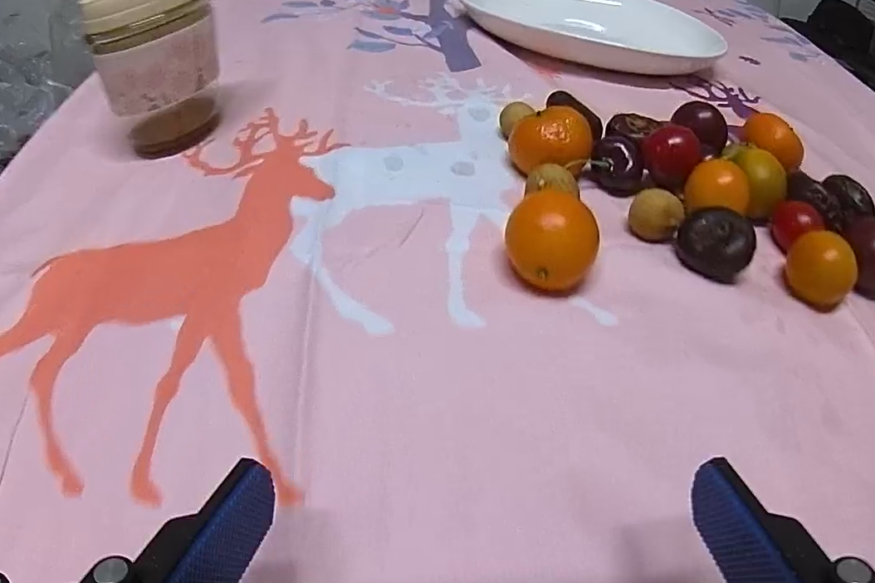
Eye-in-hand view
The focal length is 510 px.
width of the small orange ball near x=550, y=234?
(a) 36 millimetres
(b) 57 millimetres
a
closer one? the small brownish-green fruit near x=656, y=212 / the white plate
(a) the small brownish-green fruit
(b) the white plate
a
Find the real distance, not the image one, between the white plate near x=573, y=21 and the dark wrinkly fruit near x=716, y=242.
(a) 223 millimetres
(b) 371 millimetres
b
